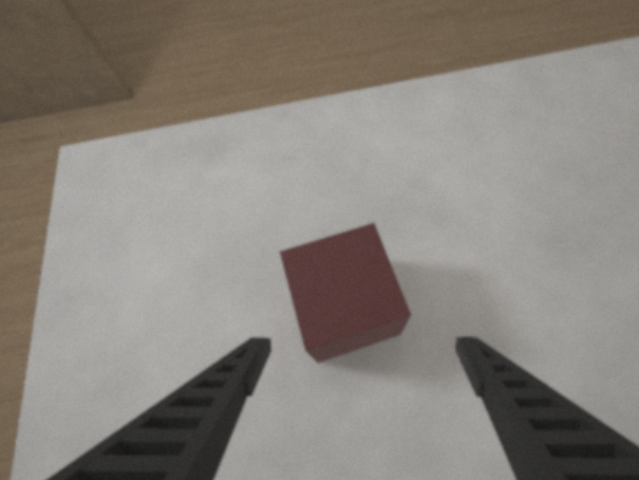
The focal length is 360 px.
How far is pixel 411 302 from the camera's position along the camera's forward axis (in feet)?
0.745

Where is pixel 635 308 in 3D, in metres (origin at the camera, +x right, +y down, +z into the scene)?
(0.200, 0.043, 0.208)

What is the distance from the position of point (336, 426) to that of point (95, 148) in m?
0.283

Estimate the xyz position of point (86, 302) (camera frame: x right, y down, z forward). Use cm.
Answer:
(-15.1, 4.1, 25.4)

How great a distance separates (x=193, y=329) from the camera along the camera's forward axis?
0.777 ft

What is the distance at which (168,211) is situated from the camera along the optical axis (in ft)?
0.910

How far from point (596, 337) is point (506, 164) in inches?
5.26

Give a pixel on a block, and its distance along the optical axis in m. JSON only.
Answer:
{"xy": [345, 292], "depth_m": 0.180}

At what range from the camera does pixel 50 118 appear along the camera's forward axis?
138.4 centimetres

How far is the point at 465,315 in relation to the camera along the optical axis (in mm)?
219

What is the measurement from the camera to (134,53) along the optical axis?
149.8 centimetres

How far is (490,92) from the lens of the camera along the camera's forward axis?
294 mm

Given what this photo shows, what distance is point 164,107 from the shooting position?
1.355 m

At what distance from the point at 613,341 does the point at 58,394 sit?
1.100 ft
